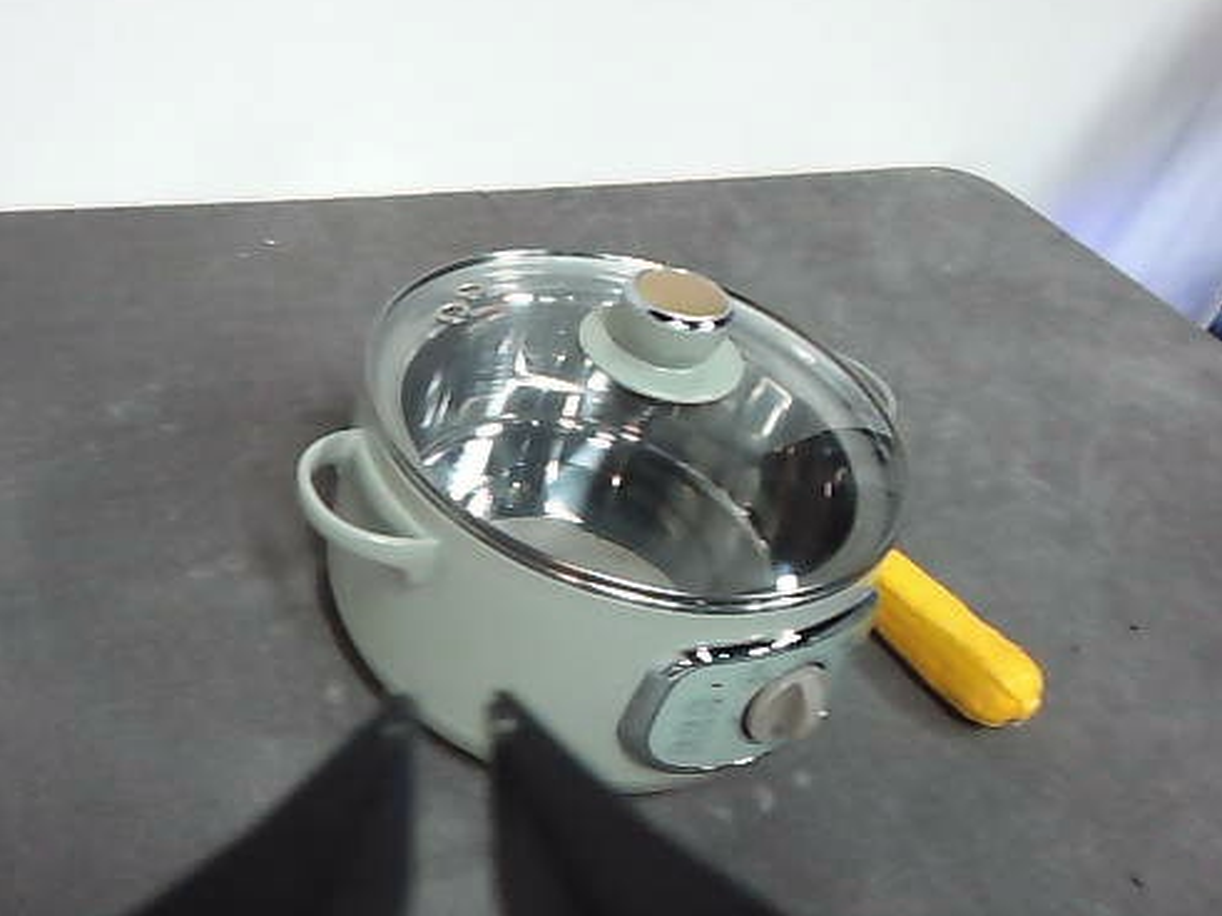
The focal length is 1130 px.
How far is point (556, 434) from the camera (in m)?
0.578
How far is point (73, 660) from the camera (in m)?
0.506
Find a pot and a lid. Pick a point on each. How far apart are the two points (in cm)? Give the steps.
Pot: pixel (613, 511), depth: about 60.1 cm
Lid: pixel (713, 431), depth: about 56.4 cm
Gap across the image: about 6.0 cm
Depth gap = 60.1 - 56.4 = 3.7 cm
Distance = sqrt(gap across the image^2 + depth gap^2) = sqrt(6.0^2 + 3.7^2) = 7.0 cm
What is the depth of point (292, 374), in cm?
69.0
